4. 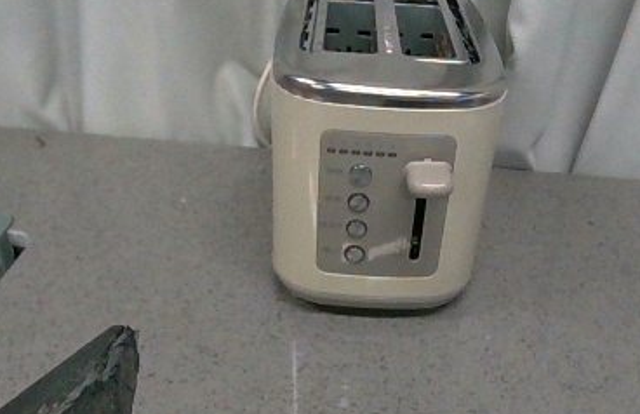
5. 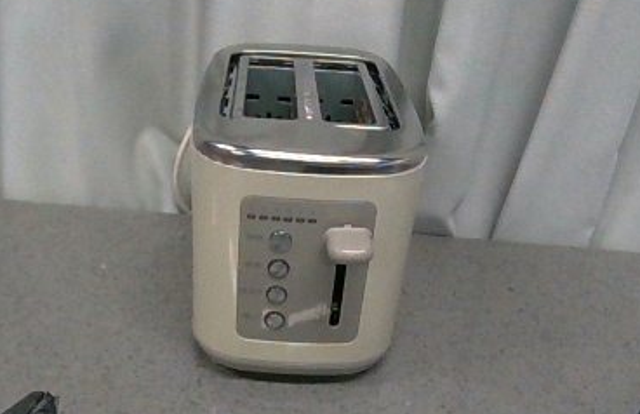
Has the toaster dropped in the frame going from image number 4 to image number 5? yes
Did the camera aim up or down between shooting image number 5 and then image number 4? down
